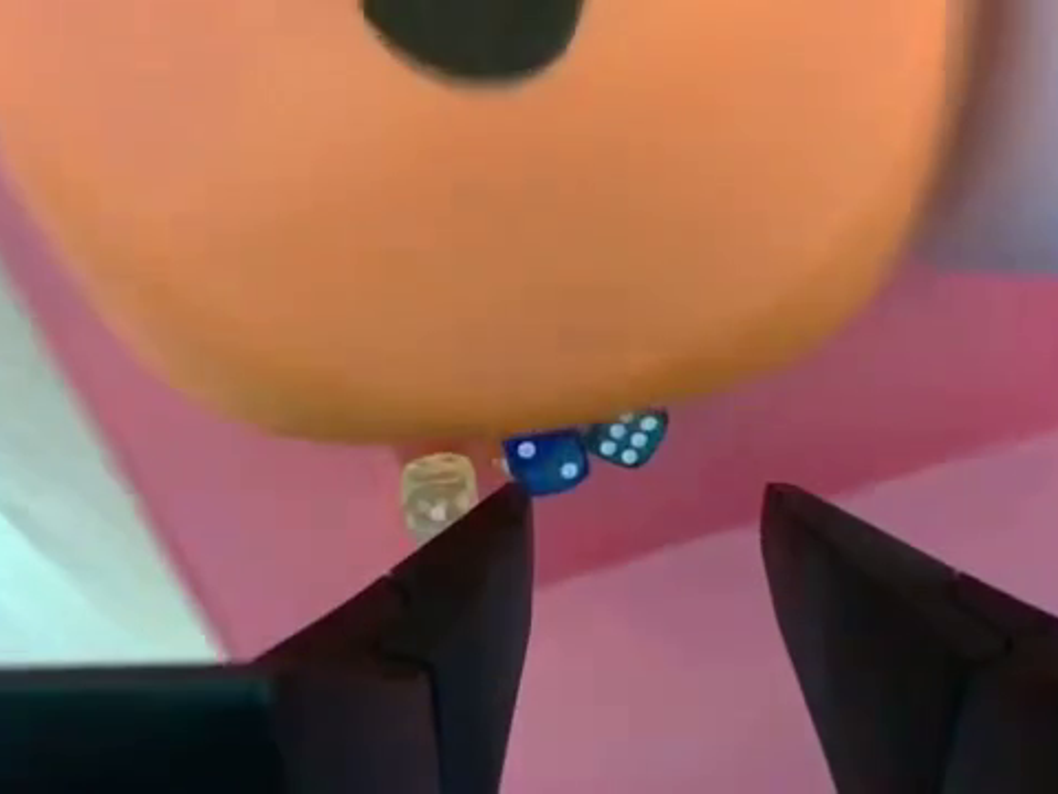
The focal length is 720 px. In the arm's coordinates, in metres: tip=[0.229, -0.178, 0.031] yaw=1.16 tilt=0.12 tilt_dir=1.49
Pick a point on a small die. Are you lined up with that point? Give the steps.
Small die: pixel (545, 455)
Going straight down, the gripper lands at: (625, 434)
Gap right in the image ~ -0.016 m
Gap up in the image ~ 0.002 m
Image right, in the arm's axes = (cos(yaw), sin(yaw)) = (cos(1.16), sin(1.16)) = (0.399, 0.917)
Image up, in the arm's axes = (-sin(yaw), cos(yaw)) = (-0.917, 0.399)
Move = gap right * image right + gap up * image up = -0.016 * (0.399, 0.917) + 0.002 * (-0.917, 0.399) = (-0.008, -0.014) m
Goal = tip + move = (0.229, -0.178) + (-0.008, -0.014) = (0.221, -0.192) m
Length of the move = sqrt((-0.008)**2 + (-0.014)**2) = 0.016 m
Lined up (within 0.02 m)? 0.016 < 0.02, so yes
